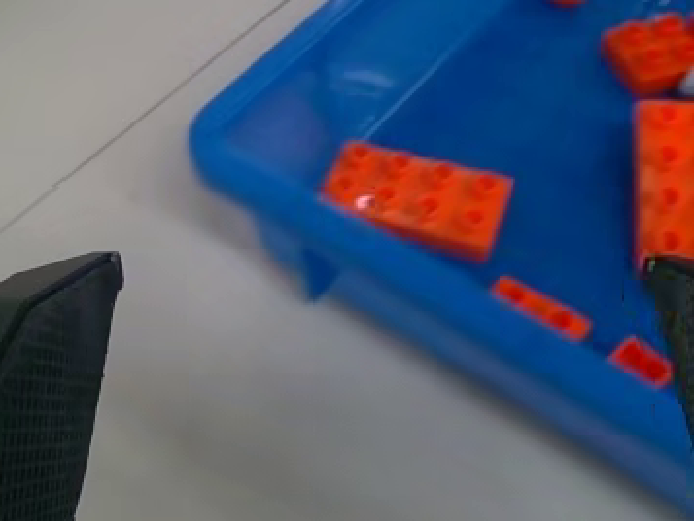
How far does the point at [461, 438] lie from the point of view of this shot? 226 mm
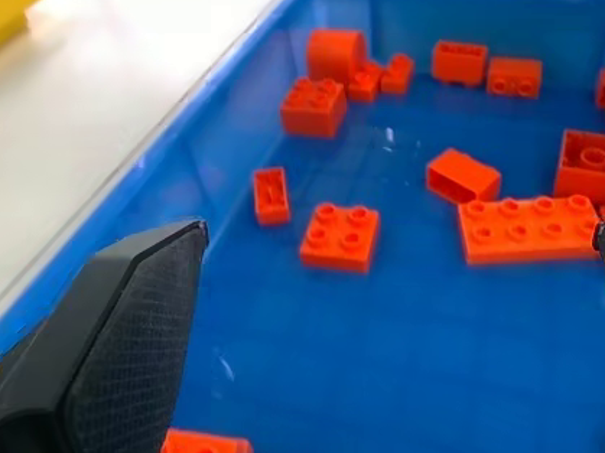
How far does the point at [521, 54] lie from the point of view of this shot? 332 mm
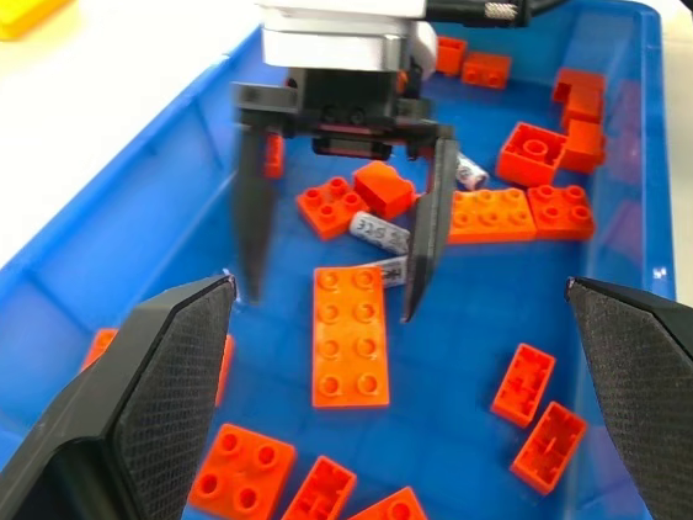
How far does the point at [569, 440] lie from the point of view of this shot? 177 mm
